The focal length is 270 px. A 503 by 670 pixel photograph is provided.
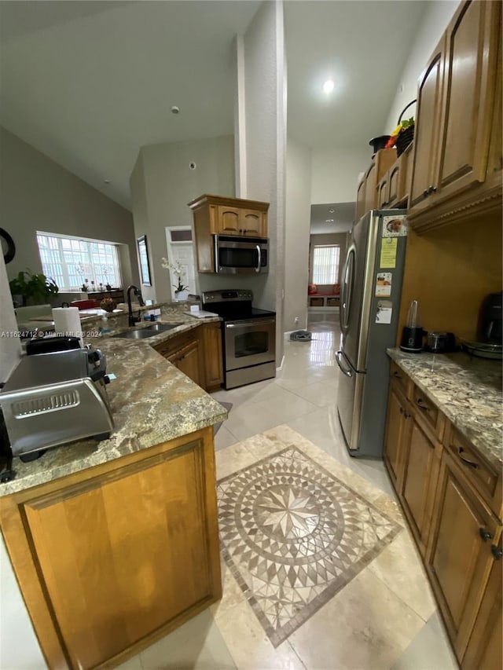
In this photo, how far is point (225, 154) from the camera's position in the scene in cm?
468

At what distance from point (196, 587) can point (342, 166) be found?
624cm

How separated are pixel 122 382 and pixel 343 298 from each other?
1786 mm

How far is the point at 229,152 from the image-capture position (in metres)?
4.66

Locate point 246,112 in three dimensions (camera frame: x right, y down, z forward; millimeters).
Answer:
(-65, -2810, 3361)

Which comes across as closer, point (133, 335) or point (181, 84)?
point (133, 335)

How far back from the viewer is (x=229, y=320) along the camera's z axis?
300 cm

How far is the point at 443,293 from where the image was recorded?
167 cm

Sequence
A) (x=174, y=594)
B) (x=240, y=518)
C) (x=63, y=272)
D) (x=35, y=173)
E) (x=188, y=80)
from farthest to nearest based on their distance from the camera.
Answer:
(x=63, y=272)
(x=35, y=173)
(x=188, y=80)
(x=240, y=518)
(x=174, y=594)

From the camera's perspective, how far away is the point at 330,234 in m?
9.29

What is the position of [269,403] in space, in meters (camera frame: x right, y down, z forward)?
(0.20, 0.74, 2.89)

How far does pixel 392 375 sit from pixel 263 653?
148 cm

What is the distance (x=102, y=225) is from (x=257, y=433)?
313 inches

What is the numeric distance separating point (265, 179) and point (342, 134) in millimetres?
2731

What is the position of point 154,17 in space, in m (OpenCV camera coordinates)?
(-1.02, -3.33, 2.79)

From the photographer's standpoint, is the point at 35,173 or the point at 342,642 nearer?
the point at 342,642

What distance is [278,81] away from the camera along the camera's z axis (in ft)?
9.29

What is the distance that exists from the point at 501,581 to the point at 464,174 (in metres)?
1.37

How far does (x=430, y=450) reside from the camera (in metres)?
1.20

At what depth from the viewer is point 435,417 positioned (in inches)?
45.6

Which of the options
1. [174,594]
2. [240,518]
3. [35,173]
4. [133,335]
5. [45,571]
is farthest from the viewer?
[35,173]

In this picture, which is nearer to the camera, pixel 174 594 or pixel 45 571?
pixel 45 571

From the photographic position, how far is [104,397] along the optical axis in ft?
2.61
